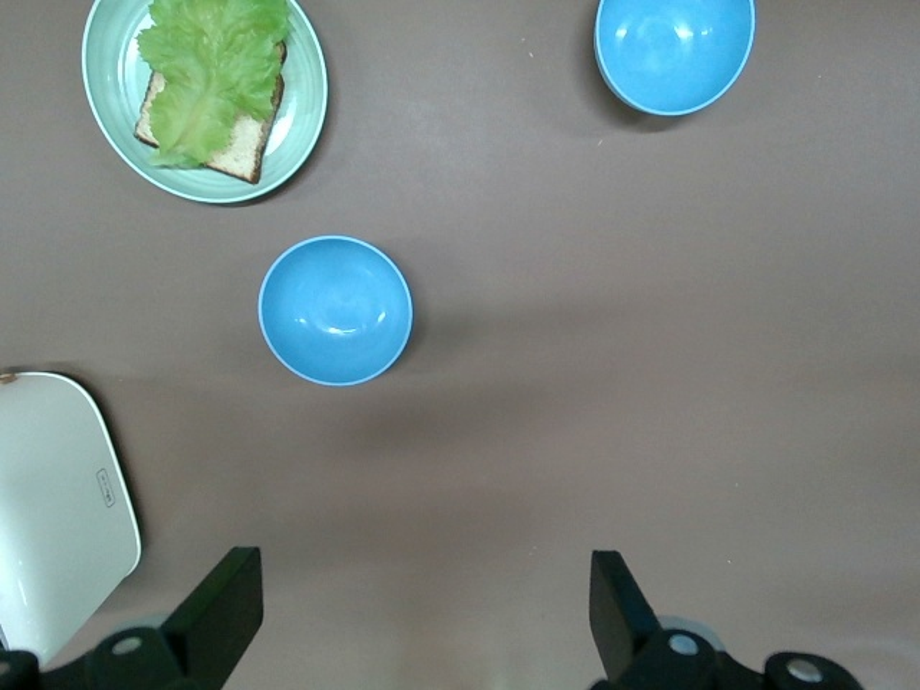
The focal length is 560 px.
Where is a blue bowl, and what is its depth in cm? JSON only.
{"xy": [334, 295], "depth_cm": 51.7}
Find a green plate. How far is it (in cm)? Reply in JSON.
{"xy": [117, 72], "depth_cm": 46.6}
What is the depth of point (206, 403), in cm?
55.4
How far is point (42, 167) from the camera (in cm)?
49.3
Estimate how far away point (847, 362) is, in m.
0.589
